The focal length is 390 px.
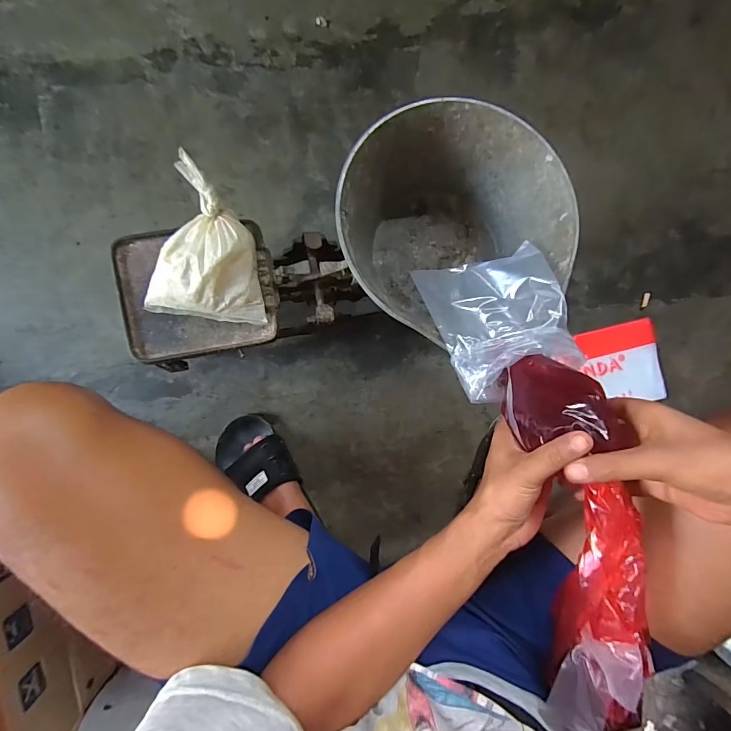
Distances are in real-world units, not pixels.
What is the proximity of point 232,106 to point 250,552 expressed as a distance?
70.3 cm

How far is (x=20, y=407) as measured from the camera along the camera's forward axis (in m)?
0.25

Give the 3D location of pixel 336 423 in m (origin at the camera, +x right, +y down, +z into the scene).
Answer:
(-0.048, 0.101, 0.658)

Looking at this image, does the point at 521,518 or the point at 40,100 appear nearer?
the point at 521,518

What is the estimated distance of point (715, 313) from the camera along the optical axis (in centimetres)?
72.5

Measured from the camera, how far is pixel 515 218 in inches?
18.79

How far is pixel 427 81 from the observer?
717 mm

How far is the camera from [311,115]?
68.9 centimetres

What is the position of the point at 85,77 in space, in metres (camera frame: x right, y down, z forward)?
(-0.448, -0.461, 0.661)

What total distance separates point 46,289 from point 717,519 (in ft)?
2.81

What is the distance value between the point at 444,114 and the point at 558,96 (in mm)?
491

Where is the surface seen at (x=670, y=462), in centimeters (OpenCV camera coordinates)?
(20.9, 6.7, 25.6)

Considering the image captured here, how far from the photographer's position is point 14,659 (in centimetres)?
40.3

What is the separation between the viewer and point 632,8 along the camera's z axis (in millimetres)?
775

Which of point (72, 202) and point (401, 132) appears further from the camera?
point (72, 202)

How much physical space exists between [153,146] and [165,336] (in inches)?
14.64

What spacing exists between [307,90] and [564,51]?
49.7 cm

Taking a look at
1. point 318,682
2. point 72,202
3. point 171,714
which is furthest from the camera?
point 72,202

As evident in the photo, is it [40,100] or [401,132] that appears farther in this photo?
[40,100]

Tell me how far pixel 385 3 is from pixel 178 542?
907 mm

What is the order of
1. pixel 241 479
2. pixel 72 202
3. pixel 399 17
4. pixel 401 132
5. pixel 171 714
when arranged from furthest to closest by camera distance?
pixel 399 17 > pixel 72 202 > pixel 241 479 > pixel 401 132 > pixel 171 714

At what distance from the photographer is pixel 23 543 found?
246mm

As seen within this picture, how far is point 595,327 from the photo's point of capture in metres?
0.70
